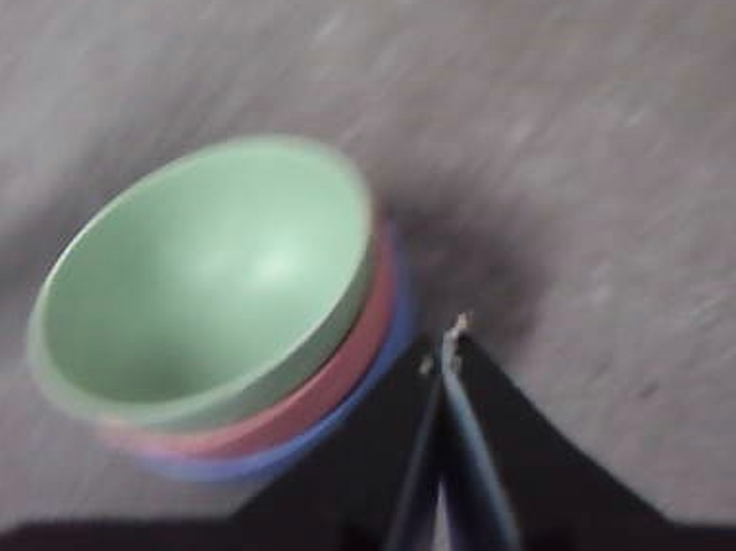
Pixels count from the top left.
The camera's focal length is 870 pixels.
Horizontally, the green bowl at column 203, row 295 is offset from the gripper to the left.
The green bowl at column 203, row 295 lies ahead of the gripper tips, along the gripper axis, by 10.8 inches.
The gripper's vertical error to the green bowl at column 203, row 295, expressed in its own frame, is 5.5 inches down.
